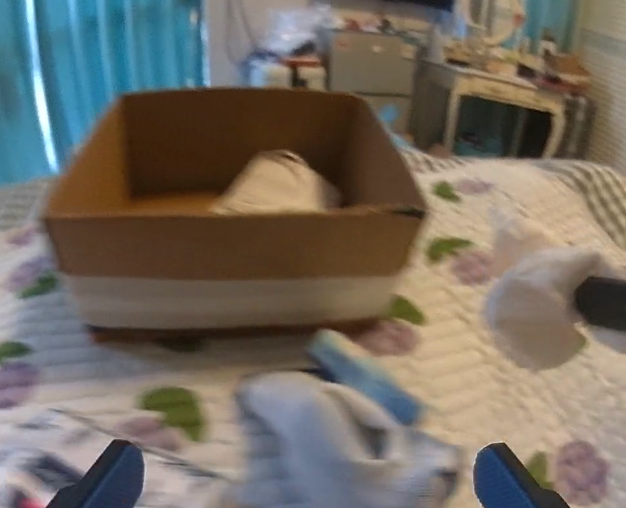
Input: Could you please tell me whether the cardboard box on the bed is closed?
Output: No, the cardboard box is open at the top.
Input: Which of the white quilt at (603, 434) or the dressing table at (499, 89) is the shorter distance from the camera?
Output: The white quilt
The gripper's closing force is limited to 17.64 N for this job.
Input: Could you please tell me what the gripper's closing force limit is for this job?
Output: It is 17.64 N.
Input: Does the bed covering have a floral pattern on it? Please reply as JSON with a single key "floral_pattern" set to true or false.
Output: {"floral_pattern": true}
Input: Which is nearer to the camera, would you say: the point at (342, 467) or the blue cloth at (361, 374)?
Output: The point at (342, 467)
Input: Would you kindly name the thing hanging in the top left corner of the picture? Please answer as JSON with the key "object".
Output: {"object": "blue curtain"}
